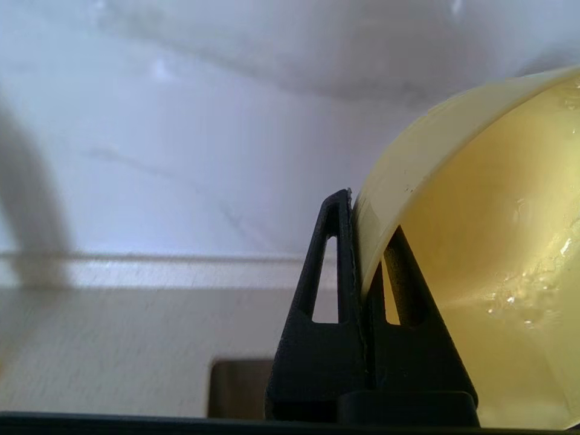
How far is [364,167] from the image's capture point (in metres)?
0.435

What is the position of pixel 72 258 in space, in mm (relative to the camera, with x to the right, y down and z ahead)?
(-258, 49, 483)

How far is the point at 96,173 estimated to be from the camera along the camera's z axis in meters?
0.424

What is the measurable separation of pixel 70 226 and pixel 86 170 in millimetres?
80

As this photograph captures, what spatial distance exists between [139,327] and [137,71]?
0.272m

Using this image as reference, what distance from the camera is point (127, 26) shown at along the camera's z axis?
0.345 m

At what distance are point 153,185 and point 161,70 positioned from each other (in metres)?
0.125

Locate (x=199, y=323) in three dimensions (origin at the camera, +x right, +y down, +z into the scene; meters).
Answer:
(-0.104, 0.122, 0.460)

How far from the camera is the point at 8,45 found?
1.148 ft

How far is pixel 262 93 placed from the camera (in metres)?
0.383

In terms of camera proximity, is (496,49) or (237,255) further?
(237,255)

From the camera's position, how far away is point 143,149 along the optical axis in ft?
1.348

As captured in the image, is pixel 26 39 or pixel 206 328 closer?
pixel 26 39

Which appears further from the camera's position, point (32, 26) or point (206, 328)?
point (206, 328)

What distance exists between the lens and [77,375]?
1.314 ft

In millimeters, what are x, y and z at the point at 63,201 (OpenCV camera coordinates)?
(-246, -17, 442)

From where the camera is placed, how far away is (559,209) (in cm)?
16.8

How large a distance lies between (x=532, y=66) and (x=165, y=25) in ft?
1.158

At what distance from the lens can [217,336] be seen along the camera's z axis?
1.463ft

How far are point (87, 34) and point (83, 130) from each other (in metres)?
0.092

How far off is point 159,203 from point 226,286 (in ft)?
0.437
